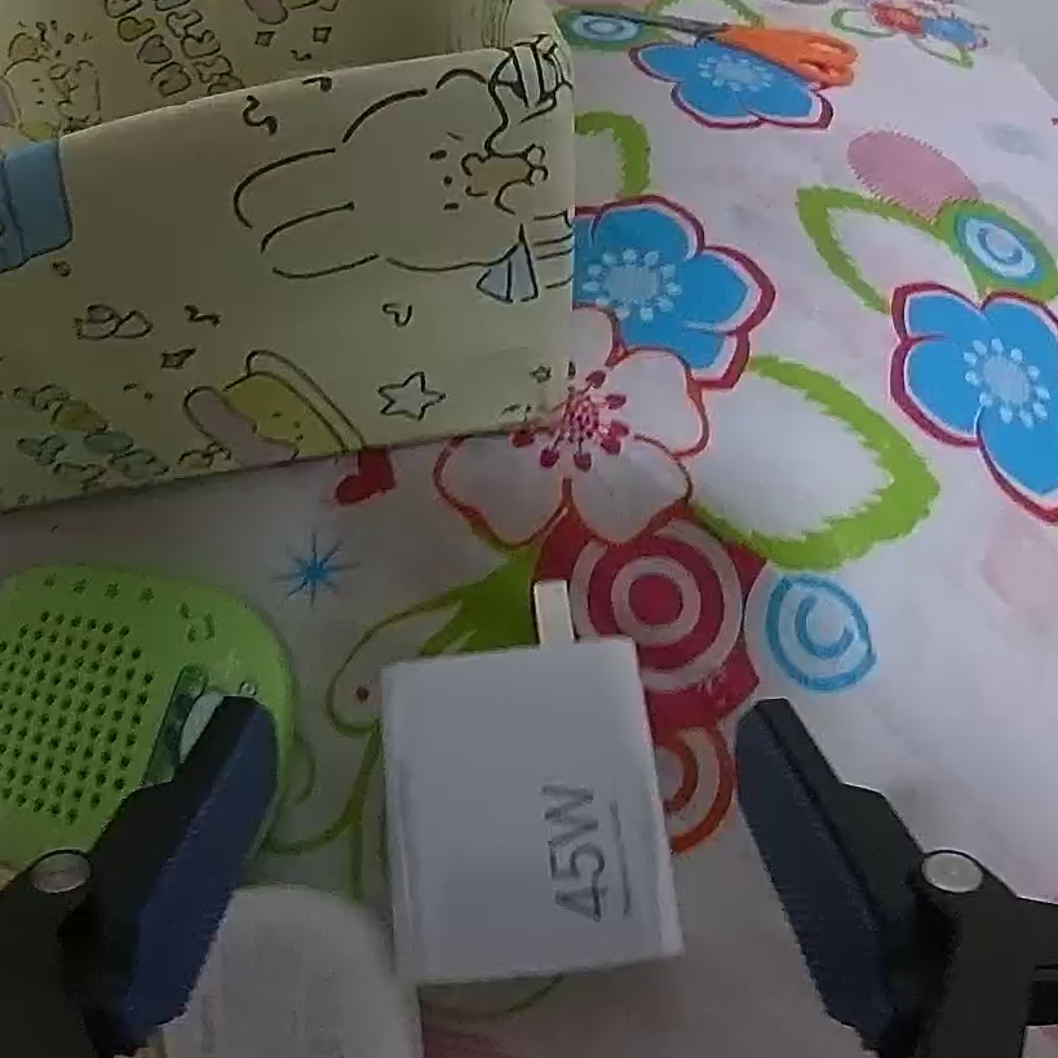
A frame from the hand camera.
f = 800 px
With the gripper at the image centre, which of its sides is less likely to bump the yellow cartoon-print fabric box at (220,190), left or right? Right.
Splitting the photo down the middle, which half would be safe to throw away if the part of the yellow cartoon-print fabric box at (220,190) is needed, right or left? Right.
